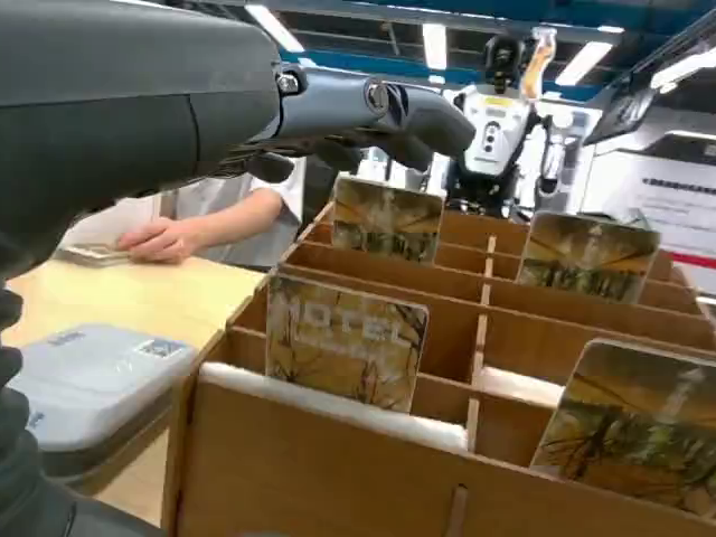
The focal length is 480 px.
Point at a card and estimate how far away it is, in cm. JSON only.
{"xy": [344, 332], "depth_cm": 13.6}
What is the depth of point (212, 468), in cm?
14.7
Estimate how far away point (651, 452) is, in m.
0.122
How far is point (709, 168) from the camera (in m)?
2.789
